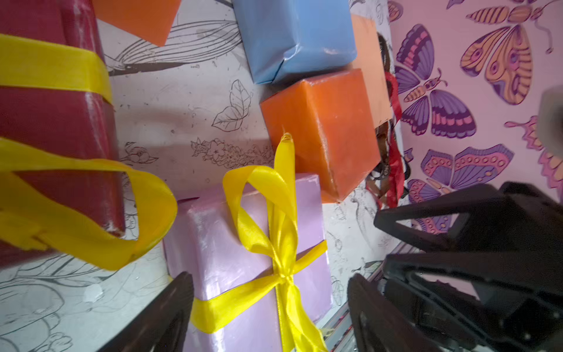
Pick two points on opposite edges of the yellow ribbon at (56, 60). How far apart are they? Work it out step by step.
Physical span: about 2.0 cm
Endpoints: (52, 89), (59, 44)
Apparent span = sqrt((59 - 52)^2 + (89 - 44)^2) = 46 px
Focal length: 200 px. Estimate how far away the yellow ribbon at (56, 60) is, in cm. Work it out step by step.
Depth = focal length * physical span / apparent span = 200 * 2.0 / 46 = 8.7 cm
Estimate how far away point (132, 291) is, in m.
0.16
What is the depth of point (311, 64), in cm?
22.6
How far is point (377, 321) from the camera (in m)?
0.08
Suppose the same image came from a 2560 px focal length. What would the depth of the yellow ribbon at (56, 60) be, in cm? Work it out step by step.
Depth = focal length * physical span / apparent span = 2560 * 2.0 / 46 = 111.3 cm
